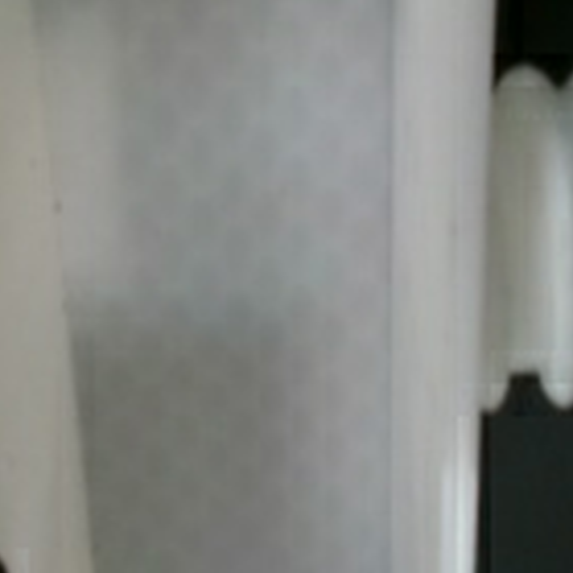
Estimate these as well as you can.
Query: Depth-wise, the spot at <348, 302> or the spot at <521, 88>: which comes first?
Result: the spot at <521, 88>
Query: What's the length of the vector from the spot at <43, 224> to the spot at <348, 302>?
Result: 5.4 centimetres
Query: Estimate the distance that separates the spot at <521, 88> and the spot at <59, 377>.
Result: 8.2 centimetres
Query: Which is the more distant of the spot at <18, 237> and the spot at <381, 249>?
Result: the spot at <381, 249>
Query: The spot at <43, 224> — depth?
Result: 11.2 centimetres
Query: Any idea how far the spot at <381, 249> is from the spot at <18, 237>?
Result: 6.0 centimetres
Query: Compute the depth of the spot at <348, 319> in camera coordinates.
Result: 11.9 centimetres
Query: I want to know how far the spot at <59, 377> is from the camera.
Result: 11.8 centimetres
